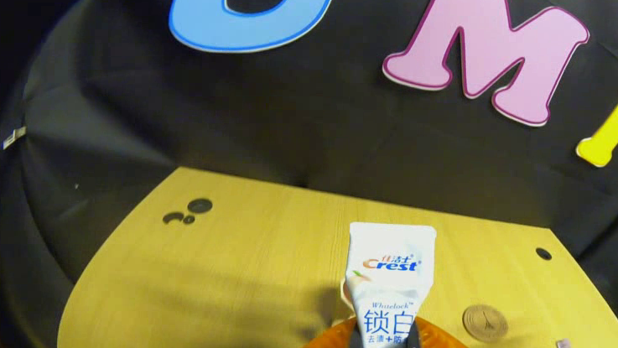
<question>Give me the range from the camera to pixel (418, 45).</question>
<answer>371 mm</answer>
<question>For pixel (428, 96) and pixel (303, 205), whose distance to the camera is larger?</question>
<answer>pixel (303, 205)</answer>
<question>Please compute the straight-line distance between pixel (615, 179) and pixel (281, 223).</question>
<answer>950 mm</answer>
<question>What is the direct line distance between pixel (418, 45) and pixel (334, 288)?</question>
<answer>465 mm</answer>
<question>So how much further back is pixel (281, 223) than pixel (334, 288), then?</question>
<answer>133 mm</answer>
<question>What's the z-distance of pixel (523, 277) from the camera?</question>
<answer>396 mm</answer>
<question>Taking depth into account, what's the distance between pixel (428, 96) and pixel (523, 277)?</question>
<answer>482 mm</answer>
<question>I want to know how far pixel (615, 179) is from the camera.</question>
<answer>399 mm</answer>
